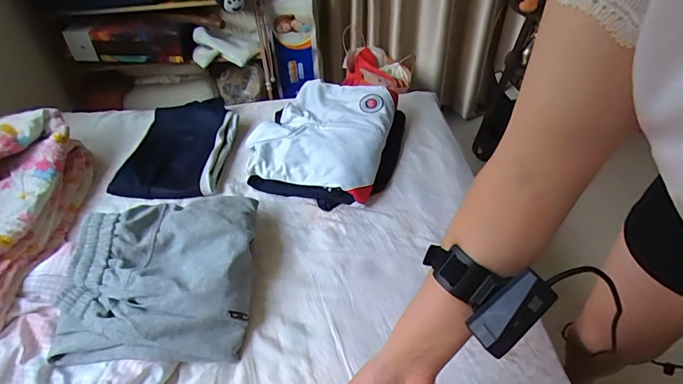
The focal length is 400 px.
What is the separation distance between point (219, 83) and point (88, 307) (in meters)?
0.994

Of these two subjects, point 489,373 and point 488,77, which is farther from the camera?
point 488,77

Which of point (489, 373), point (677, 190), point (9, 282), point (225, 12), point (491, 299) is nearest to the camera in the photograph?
point (677, 190)

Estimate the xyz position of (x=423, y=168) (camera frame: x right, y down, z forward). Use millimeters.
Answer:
(181, -52, 890)

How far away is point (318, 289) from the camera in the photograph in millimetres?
684

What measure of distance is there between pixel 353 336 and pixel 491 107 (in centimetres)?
108.8

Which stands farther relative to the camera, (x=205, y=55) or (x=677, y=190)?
(x=205, y=55)

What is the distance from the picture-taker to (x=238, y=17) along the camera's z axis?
128.5cm

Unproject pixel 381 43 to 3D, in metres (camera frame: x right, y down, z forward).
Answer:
(0.146, -0.541, 1.460)

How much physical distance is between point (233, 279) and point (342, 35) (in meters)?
1.054

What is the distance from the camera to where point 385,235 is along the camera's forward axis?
2.492 ft

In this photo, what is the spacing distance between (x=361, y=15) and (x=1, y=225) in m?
1.164

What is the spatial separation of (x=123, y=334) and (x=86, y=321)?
0.076m

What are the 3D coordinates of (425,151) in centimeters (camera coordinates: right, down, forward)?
(19.4, -9.5, 93.0)

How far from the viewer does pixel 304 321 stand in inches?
25.31

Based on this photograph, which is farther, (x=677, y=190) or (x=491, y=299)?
(x=491, y=299)

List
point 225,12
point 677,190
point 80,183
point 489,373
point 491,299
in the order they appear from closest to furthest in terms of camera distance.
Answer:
1. point 677,190
2. point 491,299
3. point 489,373
4. point 80,183
5. point 225,12

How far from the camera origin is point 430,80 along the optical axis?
157.8cm

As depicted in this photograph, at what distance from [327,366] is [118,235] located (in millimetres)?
390

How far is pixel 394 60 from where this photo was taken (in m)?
1.508

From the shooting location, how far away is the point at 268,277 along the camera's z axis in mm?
699

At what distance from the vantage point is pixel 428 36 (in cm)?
143.2

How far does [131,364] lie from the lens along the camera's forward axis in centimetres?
58.1
